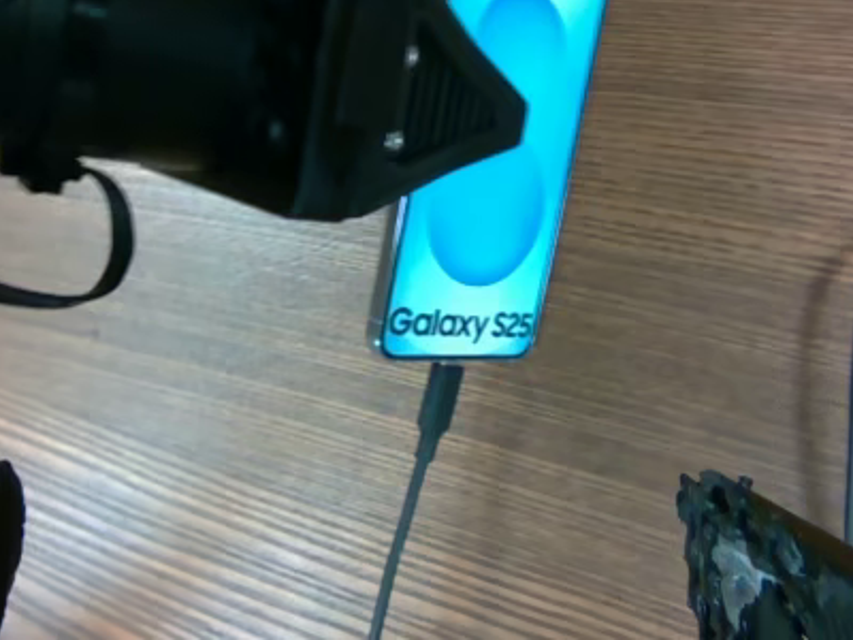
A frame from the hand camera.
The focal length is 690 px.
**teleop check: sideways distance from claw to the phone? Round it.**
About 0.04 metres right.

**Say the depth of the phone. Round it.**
It's roughly 0.22 metres from the lens.

